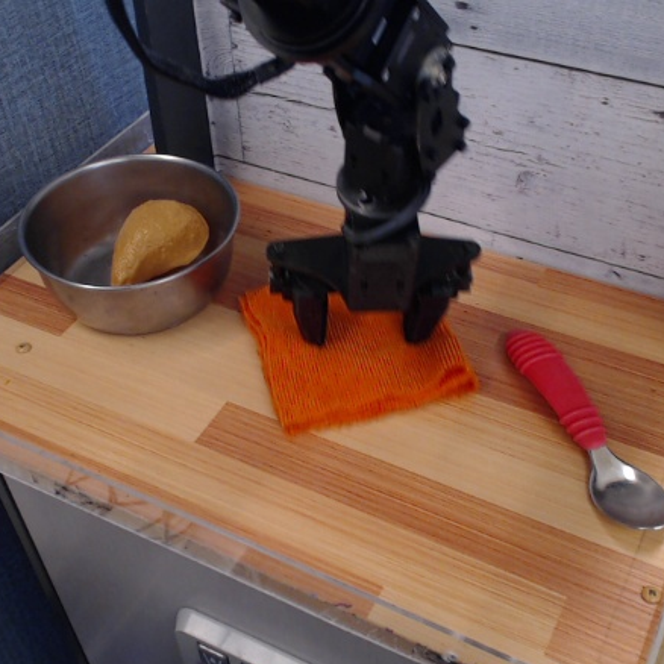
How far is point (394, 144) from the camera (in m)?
0.369
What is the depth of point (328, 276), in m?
0.432
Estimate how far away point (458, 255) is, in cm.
44.1
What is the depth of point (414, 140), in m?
0.362
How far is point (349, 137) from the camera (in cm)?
38.4
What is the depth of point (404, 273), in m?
0.402
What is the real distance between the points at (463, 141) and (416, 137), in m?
0.044
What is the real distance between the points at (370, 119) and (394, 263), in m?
0.061
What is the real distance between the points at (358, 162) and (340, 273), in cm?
6.1
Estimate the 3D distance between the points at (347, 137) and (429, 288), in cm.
10.0
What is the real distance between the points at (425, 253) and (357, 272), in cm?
5.4
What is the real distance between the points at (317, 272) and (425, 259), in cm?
5.2
